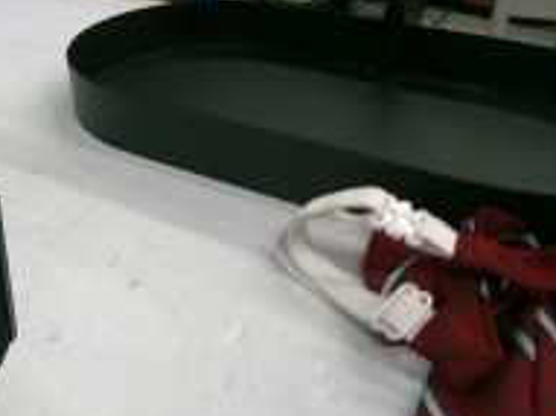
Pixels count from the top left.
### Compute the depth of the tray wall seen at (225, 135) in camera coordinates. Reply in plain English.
The distance from the camera to the tray wall seen at (225, 135) is 25.1 cm.

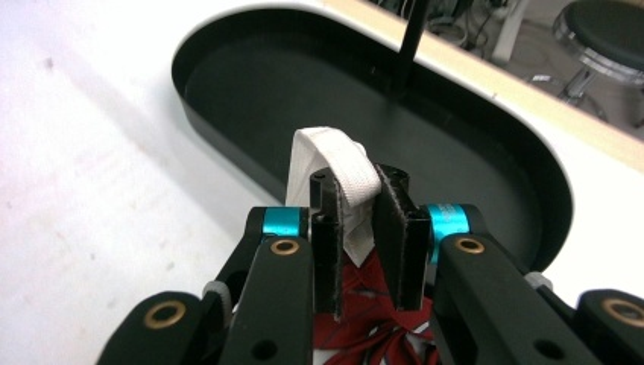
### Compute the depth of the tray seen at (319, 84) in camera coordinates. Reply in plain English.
The distance from the camera to the tray seen at (319, 84) is 28.1 cm.

